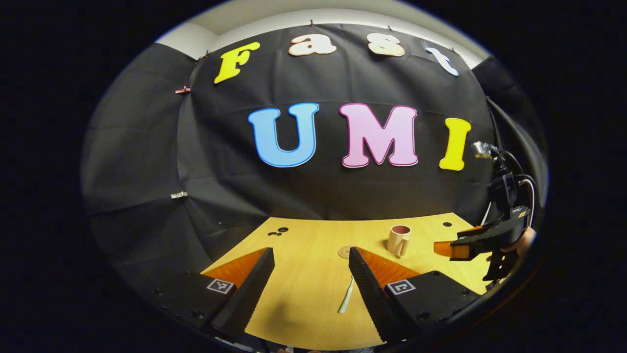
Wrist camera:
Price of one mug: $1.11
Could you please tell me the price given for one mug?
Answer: $1.11
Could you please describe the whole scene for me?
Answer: A wooden table stands in front of a black fabric backdrop decorated with colourful letters spelling "Fast UMI". A mug and a few small items are on the table, and the two fingers of a gripper reach in from the bottom of the view. Another black and orange gripper is visible on the right.
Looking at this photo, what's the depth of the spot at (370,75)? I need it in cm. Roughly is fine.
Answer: 55
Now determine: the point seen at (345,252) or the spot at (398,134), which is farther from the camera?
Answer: spot at (398,134)
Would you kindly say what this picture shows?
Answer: A fisheye view shows a gripper's black and orange fingers over a wooden table, with large colourful letters on a black backdrop behind it.
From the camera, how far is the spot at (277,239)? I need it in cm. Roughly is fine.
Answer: 62
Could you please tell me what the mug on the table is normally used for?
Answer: Holding drinks
